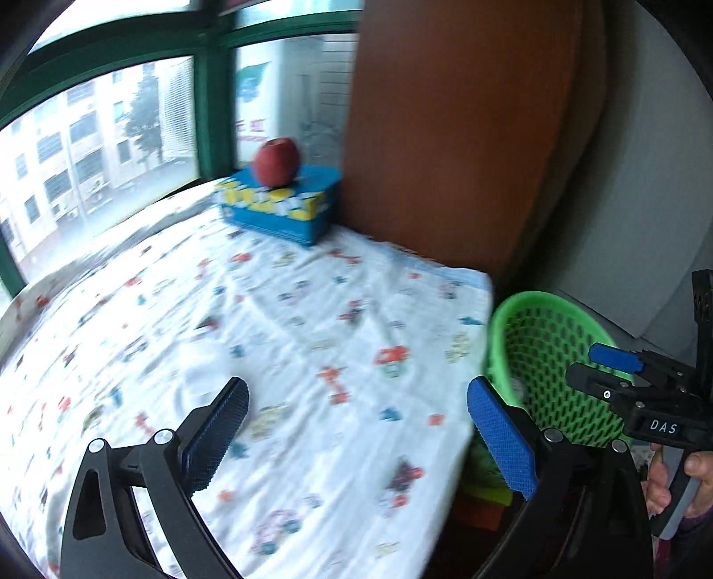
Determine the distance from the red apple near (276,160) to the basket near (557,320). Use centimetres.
about 51.1 cm
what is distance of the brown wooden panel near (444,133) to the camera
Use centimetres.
about 30.6 cm
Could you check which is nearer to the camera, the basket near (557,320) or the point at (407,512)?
the point at (407,512)
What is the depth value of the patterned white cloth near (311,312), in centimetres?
about 34.7 cm
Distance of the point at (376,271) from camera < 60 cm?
yes
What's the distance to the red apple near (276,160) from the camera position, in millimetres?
about 380 mm
